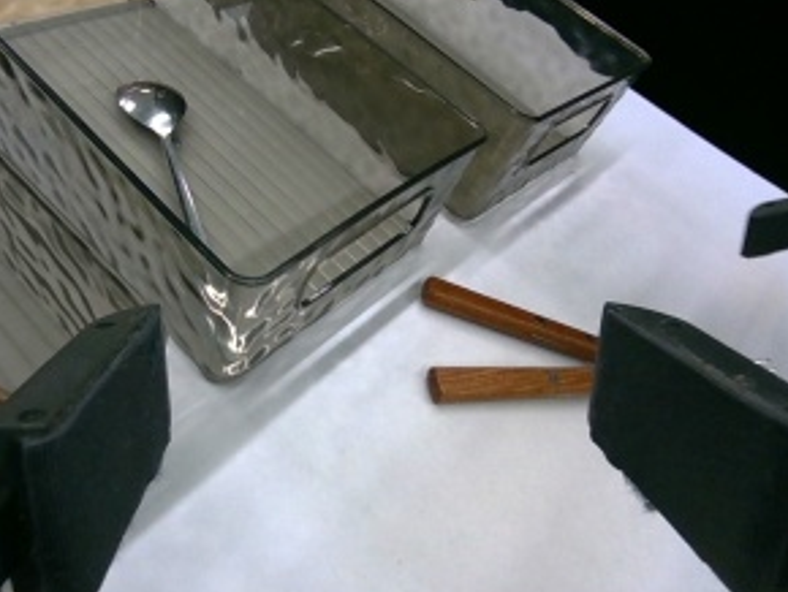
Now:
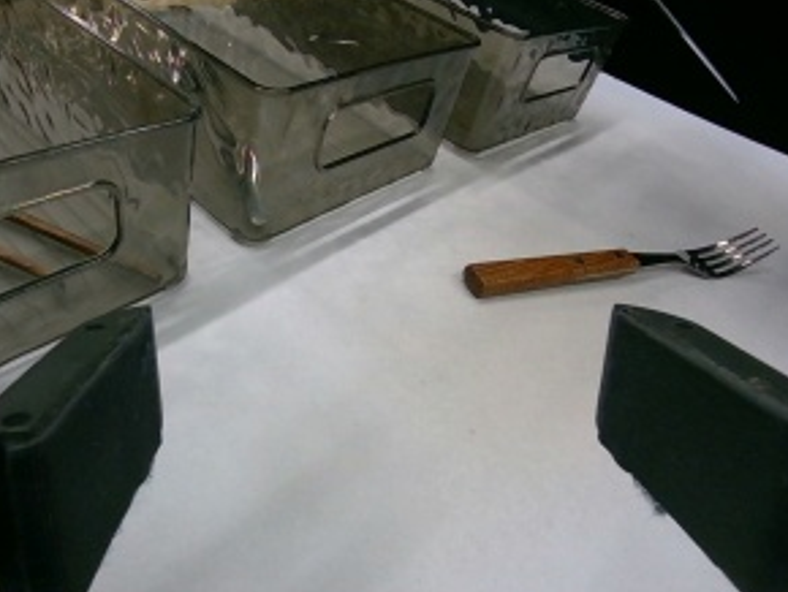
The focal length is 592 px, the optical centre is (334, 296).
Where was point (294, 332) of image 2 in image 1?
[268, 507]
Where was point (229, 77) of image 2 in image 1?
[205, 259]
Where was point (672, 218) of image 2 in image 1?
[666, 297]
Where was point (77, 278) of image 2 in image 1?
hidden
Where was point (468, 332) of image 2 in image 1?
[449, 487]
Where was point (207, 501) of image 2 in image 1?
out of view
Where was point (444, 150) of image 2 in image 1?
[439, 218]
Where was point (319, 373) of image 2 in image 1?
[293, 564]
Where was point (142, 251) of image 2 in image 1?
hidden
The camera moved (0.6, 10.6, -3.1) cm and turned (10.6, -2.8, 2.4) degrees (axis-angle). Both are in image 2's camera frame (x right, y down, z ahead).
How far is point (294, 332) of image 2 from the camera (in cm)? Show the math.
Match in image 1: (268, 507)
Lens distortion: small
Without the rotation = (268, 507) rotated by (-10.6, 2.8, -2.4) degrees = (305, 642)
Disparity in y = 642 − 332 = 310 px
Pixels from centre = 642 − 296 = 346 px
Depth = (focal length × move down − pixels from centre × move ahead) ÷ disparity = (592 × 10.6 − 346 × (-3.1)) ÷ 310 = (6275.2 − (-1072.6)) ÷ 310 = 7347.8 ÷ 310 = 23.7 cm
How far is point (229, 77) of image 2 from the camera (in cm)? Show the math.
Match in image 1: (205, 259)
Lens distortion: small
Without the rotation = (205, 259) rotated by (-10.6, 2.8, -2.4) degrees = (235, 374)
Disparity in y = 374 − 77 = 297 px
Pixels from centre = 374 − 296 = 78 px
Depth = (focal length × move down − pixels from centre × move ahead) ÷ disparity = (592 × 10.6 − 78 × (-3.1)) ÷ 297 = (6275.2 − (-241.8)) ÷ 297 = 6517 ÷ 297 = 21.9 cm
